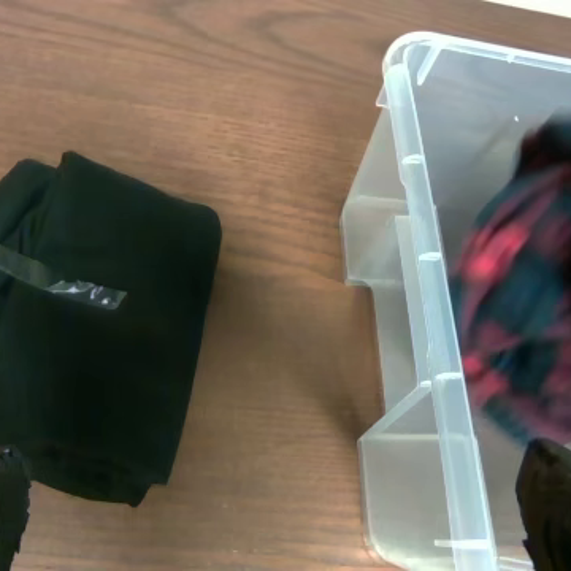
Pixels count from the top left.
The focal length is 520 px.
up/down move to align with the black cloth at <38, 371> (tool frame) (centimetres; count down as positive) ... 7.1
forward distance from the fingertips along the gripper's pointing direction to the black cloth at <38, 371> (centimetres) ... 12.9
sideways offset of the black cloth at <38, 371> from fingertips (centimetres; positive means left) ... 10.5
